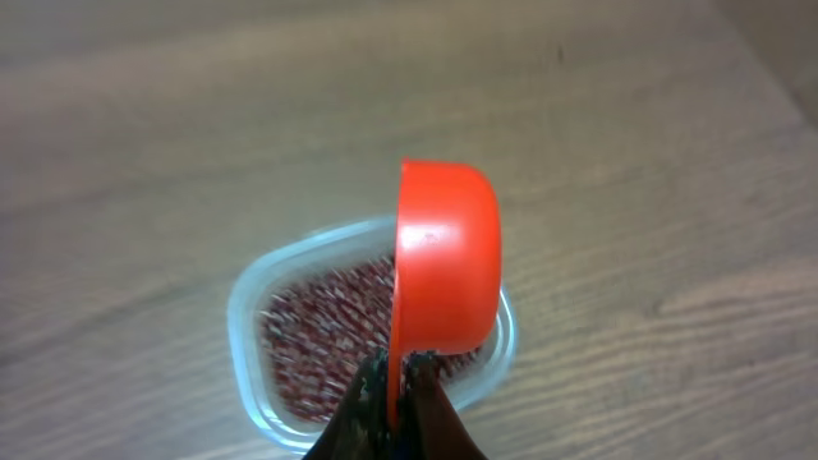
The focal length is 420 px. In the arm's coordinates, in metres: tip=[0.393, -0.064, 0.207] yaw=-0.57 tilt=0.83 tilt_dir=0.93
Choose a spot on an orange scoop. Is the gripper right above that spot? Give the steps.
Orange scoop: at (446, 261)
Where the gripper would land: (382, 395)
Offset right in the image ~ 0.008 m
Offset up in the image ~ 0.024 m
Image right, in the arm's axes = (cos(yaw), sin(yaw)) = (cos(-0.57), sin(-0.57)) = (0.842, -0.540)
Image up, in the arm's axes = (-sin(yaw), cos(yaw)) = (0.540, 0.842)
Move = offset right * image right + offset up * image up = 0.008 * (0.842, -0.540) + 0.024 * (0.540, 0.842) = (0.020, 0.016) m
New position = tip + move = (0.393, -0.064) + (0.020, 0.016) = (0.413, -0.048) m
Distance to move = sqrt(0.020**2 + 0.016**2) = 0.026 m
Lined up (within 0.02 m)? 0.026 >= 0.02, so no
